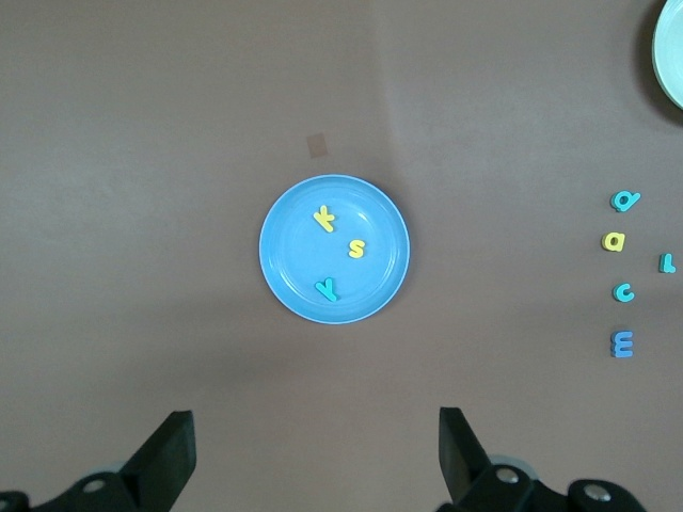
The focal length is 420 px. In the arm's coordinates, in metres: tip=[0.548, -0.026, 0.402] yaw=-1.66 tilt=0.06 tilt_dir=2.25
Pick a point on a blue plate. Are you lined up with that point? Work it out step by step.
Blue plate: pixel (335, 271)
Spot straight below the gripper: (349, 268)
Error right in the image ≈ -0.019 m
Error up in the image ≈ -0.003 m
Image right, in the arm's axes = (cos(yaw), sin(yaw)) = (cos(-1.66), sin(-1.66)) = (-0.089, -0.996)
Image up, in the arm's axes = (-sin(yaw), cos(yaw)) = (0.996, -0.089)
Move = error right × image right + error up × image up = -0.019 × (-0.089, -0.996) + (-0.003) × (0.996, -0.089) = (-0.001, 0.019) m
New position = tip + move = (0.548, -0.026) + (-0.001, 0.019) = (0.547, -0.007) m
Distance to move = √((-0.001)² + 0.019²) = 0.019 m
Lined up (within 0.02 m)? 0.019 < 0.02, so yes
